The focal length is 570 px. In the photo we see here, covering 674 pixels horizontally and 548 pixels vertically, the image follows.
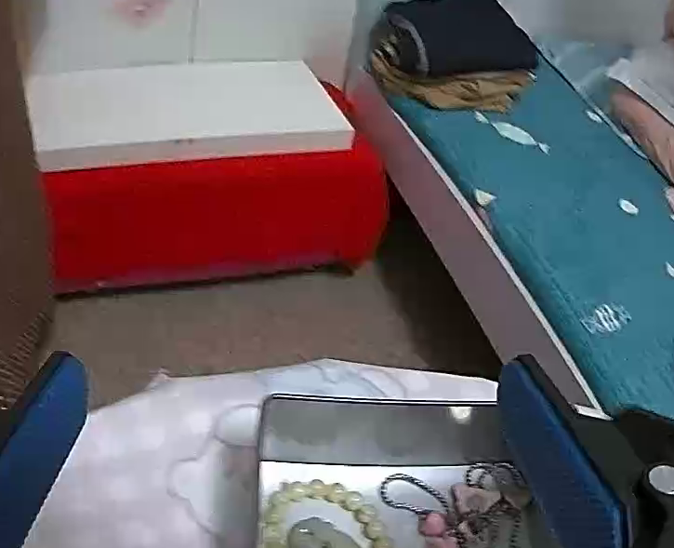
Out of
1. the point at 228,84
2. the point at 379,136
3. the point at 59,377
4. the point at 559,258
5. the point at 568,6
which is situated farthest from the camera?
the point at 568,6

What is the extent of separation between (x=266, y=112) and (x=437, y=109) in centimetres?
34.9

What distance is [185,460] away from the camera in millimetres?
265

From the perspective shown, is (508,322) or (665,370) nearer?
(665,370)

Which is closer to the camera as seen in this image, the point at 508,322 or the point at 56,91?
the point at 508,322

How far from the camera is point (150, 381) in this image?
1.061 meters

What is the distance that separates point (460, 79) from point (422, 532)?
3.358 feet

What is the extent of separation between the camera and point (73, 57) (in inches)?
42.06

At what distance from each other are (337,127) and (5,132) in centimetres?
61.9

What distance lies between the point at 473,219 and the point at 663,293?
36.4 cm

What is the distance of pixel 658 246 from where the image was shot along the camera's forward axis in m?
0.964

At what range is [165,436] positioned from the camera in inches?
10.68

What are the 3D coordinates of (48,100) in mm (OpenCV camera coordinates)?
(-568, -332, 989)

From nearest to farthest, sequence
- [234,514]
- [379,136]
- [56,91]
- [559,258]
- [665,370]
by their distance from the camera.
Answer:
[234,514], [665,370], [559,258], [56,91], [379,136]

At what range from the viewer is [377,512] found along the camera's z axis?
0.263 m

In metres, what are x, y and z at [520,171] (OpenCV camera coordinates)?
(0.348, -0.186, 1.030)

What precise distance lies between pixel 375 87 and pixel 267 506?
43.37 inches

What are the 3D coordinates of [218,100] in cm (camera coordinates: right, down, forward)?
(-23.4, -34.3, 108.7)

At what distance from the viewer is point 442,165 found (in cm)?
103.8

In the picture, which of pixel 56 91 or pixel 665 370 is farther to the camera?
pixel 56 91

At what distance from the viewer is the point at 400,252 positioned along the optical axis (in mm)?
1445

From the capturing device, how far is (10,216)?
2.357ft

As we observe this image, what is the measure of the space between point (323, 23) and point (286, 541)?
1.208 metres
